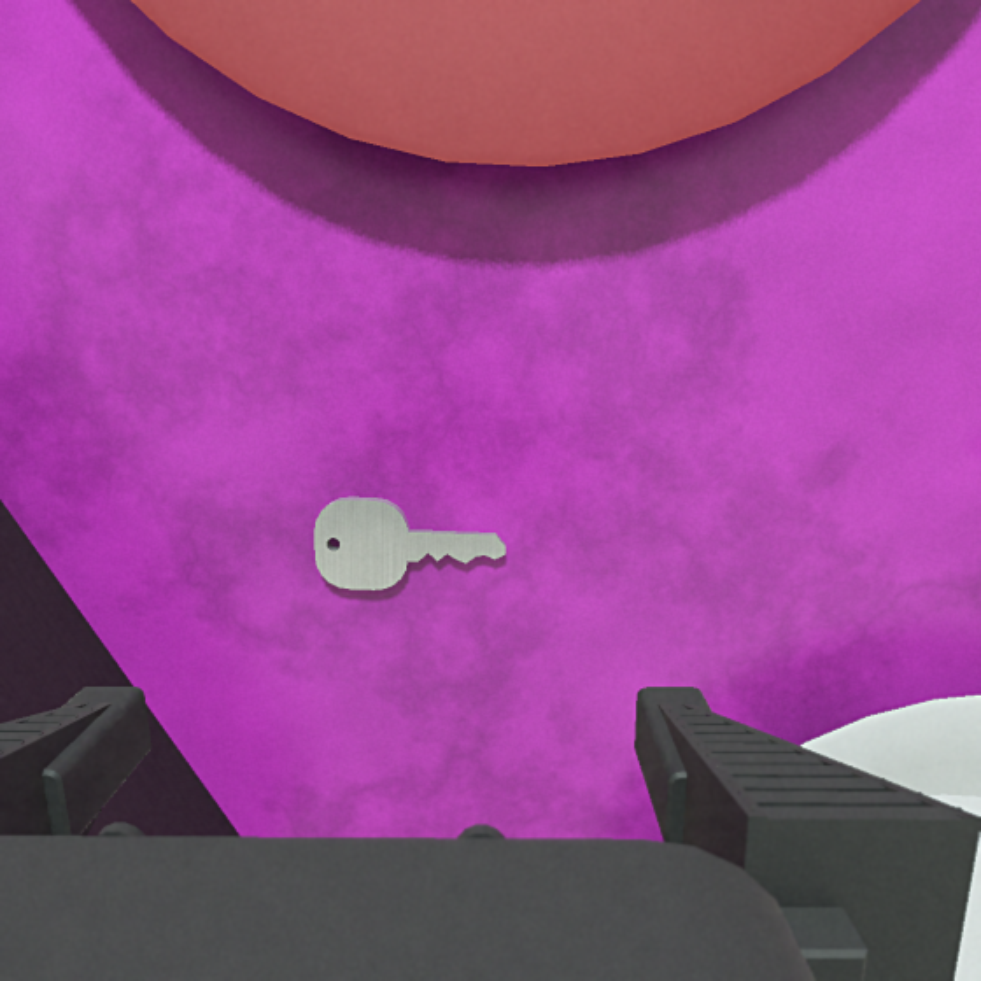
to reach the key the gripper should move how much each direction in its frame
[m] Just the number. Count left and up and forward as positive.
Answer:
0.014, 0.004, 0.086
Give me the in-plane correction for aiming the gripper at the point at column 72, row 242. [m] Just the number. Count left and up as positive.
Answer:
0.096, 0.087
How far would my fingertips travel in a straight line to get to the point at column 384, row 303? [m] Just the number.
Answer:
0.115
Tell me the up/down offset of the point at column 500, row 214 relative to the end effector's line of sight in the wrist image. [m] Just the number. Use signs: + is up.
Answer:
0.094
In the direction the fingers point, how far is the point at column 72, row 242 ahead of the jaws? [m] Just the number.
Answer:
0.089
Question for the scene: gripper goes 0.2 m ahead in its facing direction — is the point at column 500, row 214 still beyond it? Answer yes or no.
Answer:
No.
